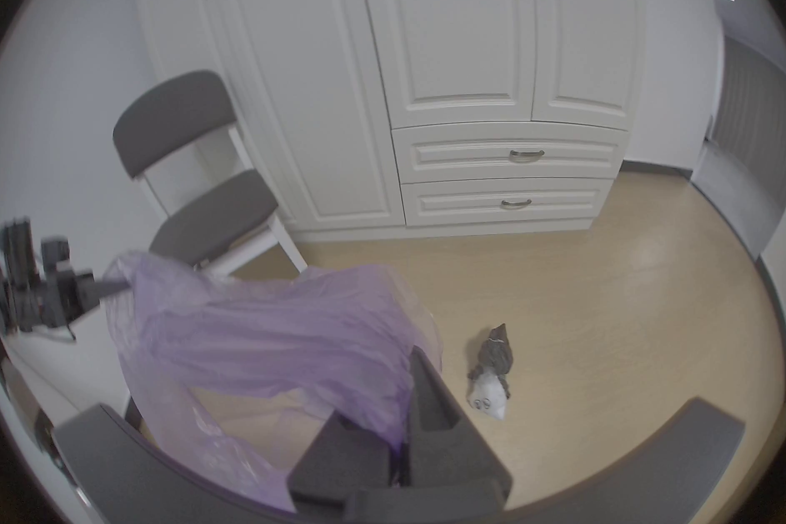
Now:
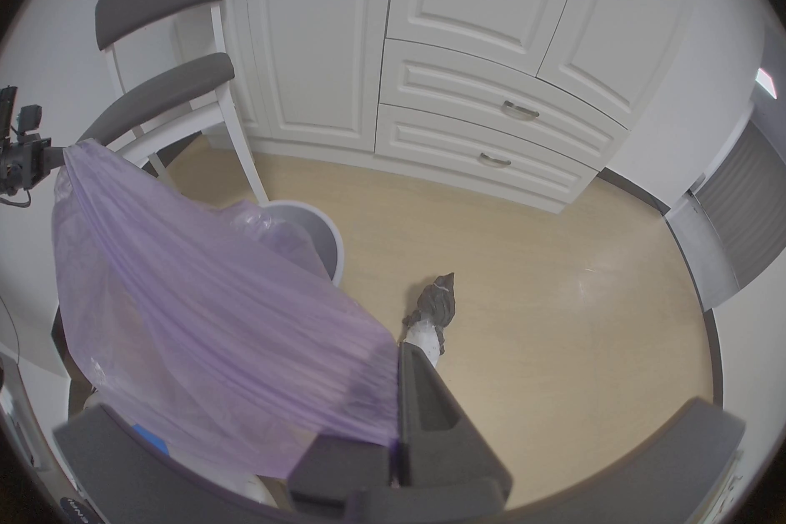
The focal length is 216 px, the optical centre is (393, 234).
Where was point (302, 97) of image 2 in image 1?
[331, 193]
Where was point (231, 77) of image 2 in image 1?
[275, 203]
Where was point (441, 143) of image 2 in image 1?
[463, 203]
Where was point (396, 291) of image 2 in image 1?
[456, 350]
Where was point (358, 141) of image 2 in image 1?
[389, 219]
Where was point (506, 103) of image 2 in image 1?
[512, 153]
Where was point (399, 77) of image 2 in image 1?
[412, 159]
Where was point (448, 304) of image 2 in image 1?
[505, 354]
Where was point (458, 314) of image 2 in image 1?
[516, 360]
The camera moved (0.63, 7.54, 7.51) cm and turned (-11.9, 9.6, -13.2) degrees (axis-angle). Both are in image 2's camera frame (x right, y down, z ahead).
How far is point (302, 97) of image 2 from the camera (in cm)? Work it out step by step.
In image 1: (331, 193)
Lens distortion: too large to triangulate
Estimated depth ≈ 57.5 cm
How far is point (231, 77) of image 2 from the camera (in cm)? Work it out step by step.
In image 1: (275, 203)
Lens distortion: too large to triangulate
Estimated depth ≈ 26.3 cm
